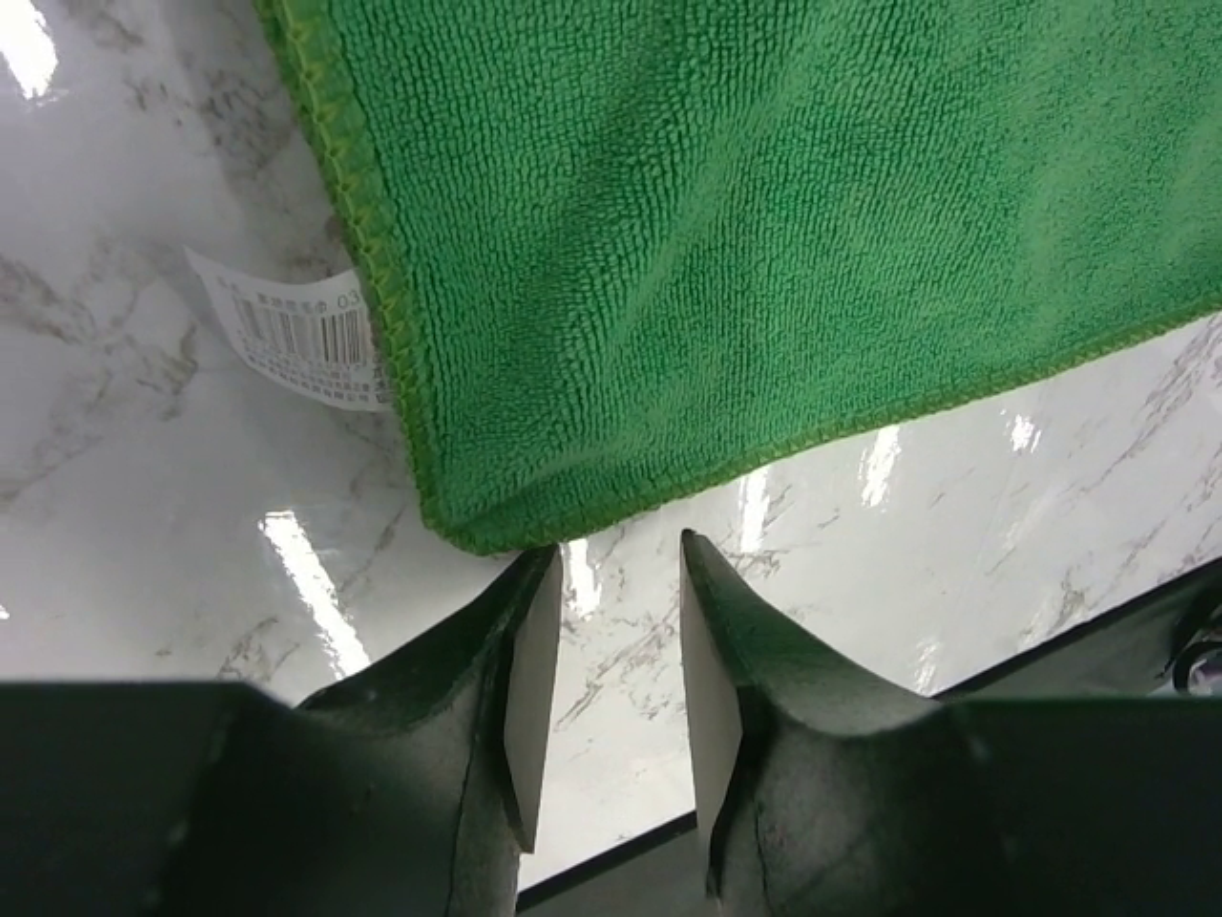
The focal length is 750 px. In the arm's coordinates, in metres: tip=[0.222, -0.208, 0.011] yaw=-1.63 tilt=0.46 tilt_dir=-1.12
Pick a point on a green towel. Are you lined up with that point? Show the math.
Green towel: at (676, 243)
Going straight down, the gripper lands at: (600, 533)
Gap right in the image ~ 0.006 m
Gap up in the image ~ 0.067 m
Image right, in the arm's axes = (cos(yaw), sin(yaw)) = (cos(-1.63), sin(-1.63)) = (-0.059, -0.998)
Image up, in the arm's axes = (-sin(yaw), cos(yaw)) = (0.998, -0.059)
Move = gap right * image right + gap up * image up = 0.006 * (-0.059, -0.998) + 0.067 * (0.998, -0.059) = (0.067, -0.010) m
Goal = tip + move = (0.222, -0.208) + (0.067, -0.010) = (0.289, -0.218) m
Length of the move = sqrt(0.067**2 + (-0.010)**2) = 0.068 m
Lined up (within 0.02 m)? 0.068 >= 0.02, so no
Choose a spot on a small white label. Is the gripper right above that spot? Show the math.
Small white label: at (302, 333)
Going straight down, the gripper lands at: (600, 533)
Gap right in the image ~ -0.044 m
Gap up in the image ~ 0.060 m
Image right, in the arm's axes = (cos(yaw), sin(yaw)) = (cos(-1.63), sin(-1.63)) = (-0.059, -0.998)
Image up, in the arm's axes = (-sin(yaw), cos(yaw)) = (0.998, -0.059)
Move = gap right * image right + gap up * image up = -0.044 * (-0.059, -0.998) + 0.060 * (0.998, -0.059) = (0.062, 0.040) m
Goal = tip + move = (0.222, -0.208) + (0.062, 0.040) = (0.284, -0.168) m
Length of the move = sqrt(0.062**2 + 0.040**2) = 0.074 m
Lined up (within 0.02 m)? 0.074 >= 0.02, so no
